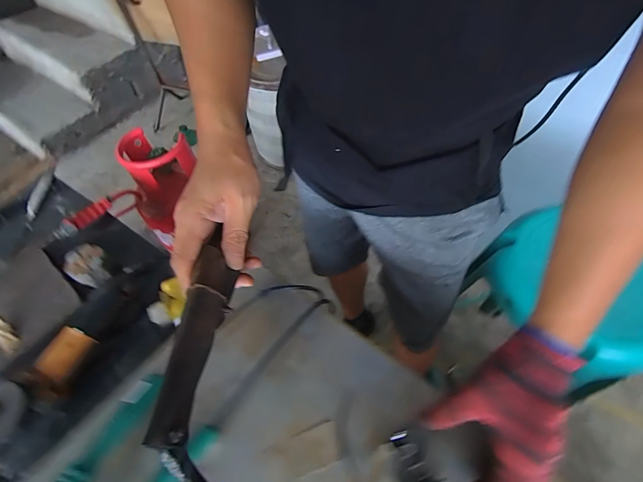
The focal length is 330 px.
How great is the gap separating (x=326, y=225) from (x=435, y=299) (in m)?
0.25

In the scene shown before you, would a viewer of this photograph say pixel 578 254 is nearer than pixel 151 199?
Yes

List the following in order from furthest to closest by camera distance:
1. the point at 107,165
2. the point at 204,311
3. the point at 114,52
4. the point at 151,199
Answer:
the point at 114,52 > the point at 107,165 > the point at 151,199 > the point at 204,311

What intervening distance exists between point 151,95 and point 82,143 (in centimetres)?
48.4

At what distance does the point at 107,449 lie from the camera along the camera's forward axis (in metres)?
0.34

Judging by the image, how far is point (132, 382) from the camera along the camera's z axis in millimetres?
398

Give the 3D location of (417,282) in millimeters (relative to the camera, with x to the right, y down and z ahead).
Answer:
(169, 73, 571)

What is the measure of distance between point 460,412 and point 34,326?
74.7cm

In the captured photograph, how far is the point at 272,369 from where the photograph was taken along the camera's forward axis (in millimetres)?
394

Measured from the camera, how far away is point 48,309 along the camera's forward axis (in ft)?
2.14

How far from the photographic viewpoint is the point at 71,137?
6.309ft

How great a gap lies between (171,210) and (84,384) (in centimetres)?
62.9

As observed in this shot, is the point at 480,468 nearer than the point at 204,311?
No

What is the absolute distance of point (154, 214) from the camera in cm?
106.3

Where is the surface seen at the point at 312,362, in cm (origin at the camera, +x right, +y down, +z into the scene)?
(-1.0, 15.0, 40.1)

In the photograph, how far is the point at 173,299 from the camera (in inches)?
24.09

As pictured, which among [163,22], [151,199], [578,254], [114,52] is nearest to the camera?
[578,254]

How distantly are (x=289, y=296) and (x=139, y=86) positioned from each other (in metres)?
2.19

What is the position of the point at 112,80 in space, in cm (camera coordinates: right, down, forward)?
(-121.3, -93.5, 197.9)

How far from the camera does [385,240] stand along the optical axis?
0.55 m

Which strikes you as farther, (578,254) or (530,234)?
(530,234)

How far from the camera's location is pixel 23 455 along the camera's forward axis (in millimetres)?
528

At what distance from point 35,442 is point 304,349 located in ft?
1.67
